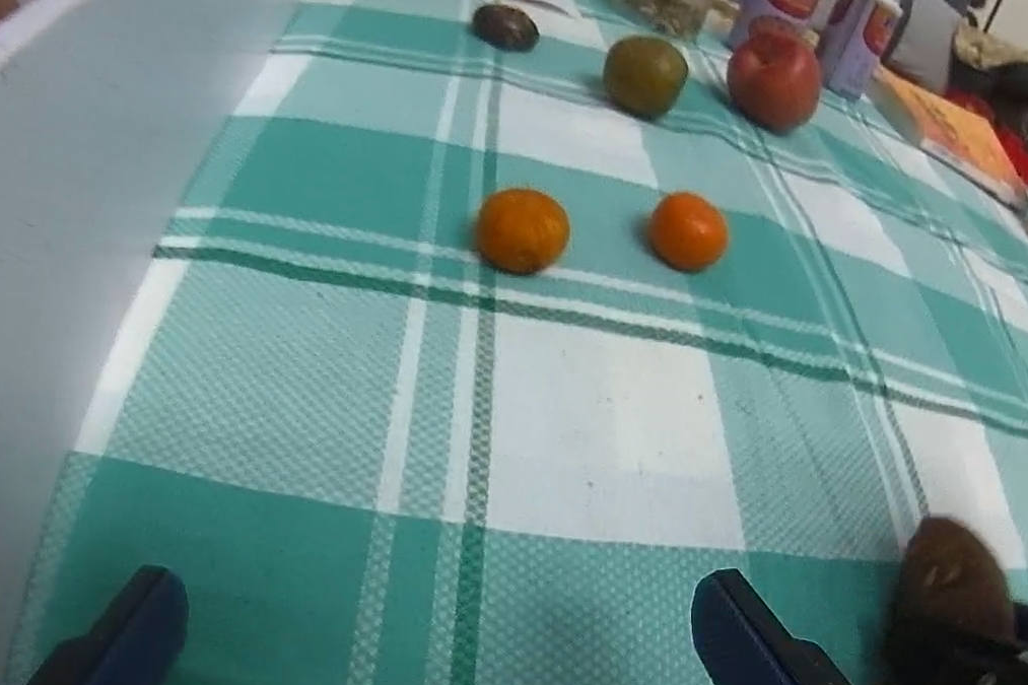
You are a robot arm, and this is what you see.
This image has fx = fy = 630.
Question: Measure the width of the small orange fruit seen at (521, 229) from the image.
Answer: 0.032m

Question: Estimate how far from the lens the brown oval fruit seen at (644, 74) is.
[A] 0.420m
[B] 0.611m
[C] 0.199m
[D] 0.290m
Answer: [D]

Question: If I drew a straight line from the small orange fruit seen at (521, 229) to the red fruit seen at (774, 78), how long would it be?
[A] 0.478m
[B] 0.140m
[C] 0.076m
[D] 0.259m
Answer: [D]

